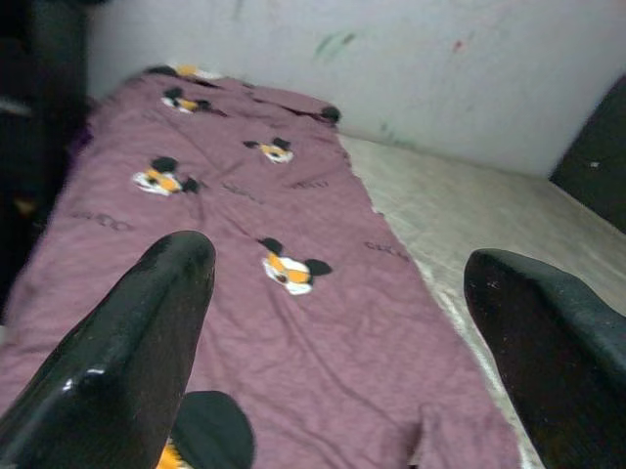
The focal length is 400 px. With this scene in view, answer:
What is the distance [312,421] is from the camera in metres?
0.460

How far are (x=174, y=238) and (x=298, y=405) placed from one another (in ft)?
1.417

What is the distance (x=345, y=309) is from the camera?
636mm

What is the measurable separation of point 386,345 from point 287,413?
19.9 centimetres

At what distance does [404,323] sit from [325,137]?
72.5 centimetres

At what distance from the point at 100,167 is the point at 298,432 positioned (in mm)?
619

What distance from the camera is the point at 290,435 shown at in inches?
17.35

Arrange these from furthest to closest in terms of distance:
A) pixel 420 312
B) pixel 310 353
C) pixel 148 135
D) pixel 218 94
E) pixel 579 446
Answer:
pixel 218 94 → pixel 148 135 → pixel 420 312 → pixel 310 353 → pixel 579 446

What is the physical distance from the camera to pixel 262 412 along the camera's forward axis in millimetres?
453

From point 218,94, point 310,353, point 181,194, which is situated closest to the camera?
point 310,353

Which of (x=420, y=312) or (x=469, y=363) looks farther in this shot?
(x=420, y=312)

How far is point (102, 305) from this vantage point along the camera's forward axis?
6.7 centimetres

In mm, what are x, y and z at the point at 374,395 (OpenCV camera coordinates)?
(77, 210, 516)

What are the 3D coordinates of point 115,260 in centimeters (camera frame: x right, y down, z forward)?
(-28.9, 3.9, 57.9)

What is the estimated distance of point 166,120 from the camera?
97.4 centimetres

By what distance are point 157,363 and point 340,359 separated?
0.506m

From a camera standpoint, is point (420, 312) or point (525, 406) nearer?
point (525, 406)

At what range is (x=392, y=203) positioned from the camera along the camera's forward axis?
1077 millimetres

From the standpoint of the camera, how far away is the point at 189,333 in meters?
0.086

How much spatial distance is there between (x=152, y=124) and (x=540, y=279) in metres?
0.998

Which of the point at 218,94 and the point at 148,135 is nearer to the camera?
the point at 148,135

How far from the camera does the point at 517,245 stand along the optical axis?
3.638ft

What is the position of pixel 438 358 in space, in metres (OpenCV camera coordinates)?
(0.185, 0.186, 0.595)
